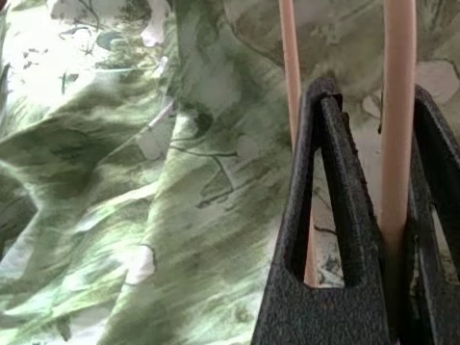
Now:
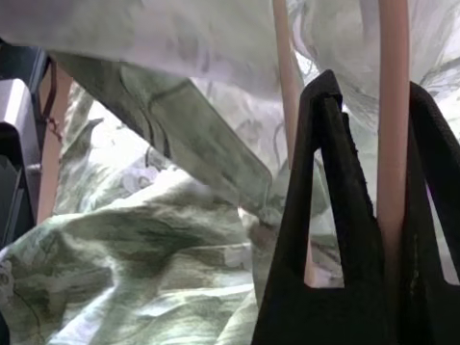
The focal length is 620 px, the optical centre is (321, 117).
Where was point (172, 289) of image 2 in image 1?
[101, 202]
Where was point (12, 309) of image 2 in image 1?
out of view
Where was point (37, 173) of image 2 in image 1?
out of view
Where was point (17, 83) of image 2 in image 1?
out of view
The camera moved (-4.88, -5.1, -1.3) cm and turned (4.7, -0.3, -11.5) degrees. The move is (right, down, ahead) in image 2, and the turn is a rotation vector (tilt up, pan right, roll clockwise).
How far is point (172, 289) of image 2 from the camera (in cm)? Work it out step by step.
Match in image 1: (101, 202)
Lens distortion: small
Without the rotation = (101, 202) rotated by (-4.7, 0.3, 11.5) degrees = (84, 208)
Shift in x = 84 − 172 = -88 px
Pixels from centre = 84 − 321 = -237 px
Depth = (focal length × move right − pixels from centre × move ahead) ÷ shift = (620 × (-4.88) − (-237) × (-1.3)) ÷ (-88) = (-3025.6 − 308.1) ÷ (-88) = -3333.7 ÷ (-88) = 37.9 cm
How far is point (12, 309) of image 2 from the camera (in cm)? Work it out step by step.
Match in image 1: out of view, so can't triangulate
Depth by eye ≈ 42.3 cm
